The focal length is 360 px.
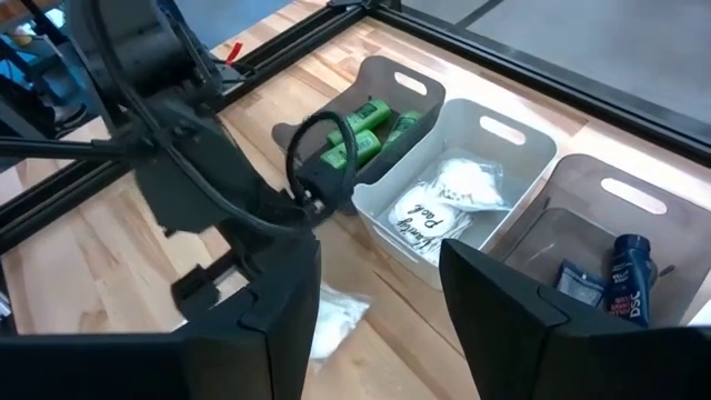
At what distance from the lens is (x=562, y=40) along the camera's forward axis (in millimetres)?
1925

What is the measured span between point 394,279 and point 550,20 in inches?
88.07

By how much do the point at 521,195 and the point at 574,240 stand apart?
2.95 inches

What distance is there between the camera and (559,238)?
1.297 ft

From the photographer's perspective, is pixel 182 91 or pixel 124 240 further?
pixel 124 240

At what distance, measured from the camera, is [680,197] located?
0.316 metres

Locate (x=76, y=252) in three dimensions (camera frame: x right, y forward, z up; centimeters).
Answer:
(-38.3, 49.4, -7.4)

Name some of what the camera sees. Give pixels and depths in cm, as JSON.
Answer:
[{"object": "packet", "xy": [421, 218], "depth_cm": 40.5}]

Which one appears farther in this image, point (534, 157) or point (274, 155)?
point (274, 155)

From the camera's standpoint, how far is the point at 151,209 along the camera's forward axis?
20.7 cm

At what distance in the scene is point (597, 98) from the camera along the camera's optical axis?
19.05 inches

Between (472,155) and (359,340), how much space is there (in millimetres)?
271

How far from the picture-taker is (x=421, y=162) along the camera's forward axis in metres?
0.455

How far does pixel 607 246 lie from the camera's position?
0.382 metres

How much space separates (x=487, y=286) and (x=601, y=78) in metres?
2.094

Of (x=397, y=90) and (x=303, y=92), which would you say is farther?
(x=303, y=92)

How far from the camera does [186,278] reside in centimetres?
31.1

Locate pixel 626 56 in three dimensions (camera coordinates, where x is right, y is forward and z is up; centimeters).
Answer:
(135.0, 178.2, 71.1)
